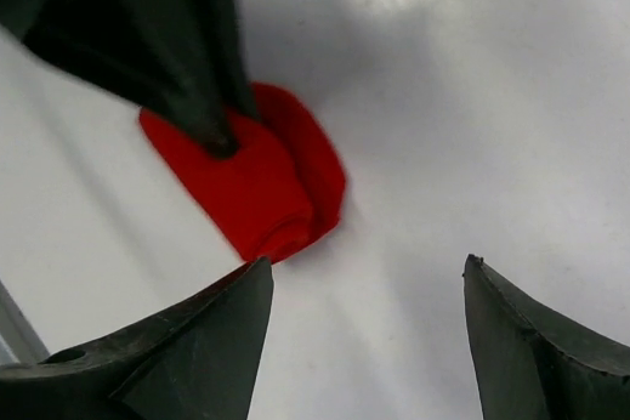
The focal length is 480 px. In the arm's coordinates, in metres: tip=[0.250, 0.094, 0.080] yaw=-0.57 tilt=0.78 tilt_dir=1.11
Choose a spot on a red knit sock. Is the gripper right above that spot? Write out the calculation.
Red knit sock: at (249, 192)
Going straight down, the gripper lands at: (389, 235)
Offset right in the picture ≈ -0.052 m
Offset up in the picture ≈ 0.021 m
Picture right, in the arm's axes = (cos(yaw), sin(yaw)) = (cos(-0.57), sin(-0.57)) = (0.842, -0.540)
Picture up, in the arm's axes = (-sin(yaw), cos(yaw)) = (0.540, 0.842)
Move = offset right × picture right + offset up × picture up = -0.052 × (0.842, -0.540) + 0.021 × (0.540, 0.842) = (-0.032, 0.046) m
Goal = tip + move = (0.250, 0.094) + (-0.032, 0.046) = (0.218, 0.140) m
Length of the move = √((-0.032)² + 0.046²) = 0.056 m
Lined up (within 0.02 m)? 0.056 ≥ 0.02, so no
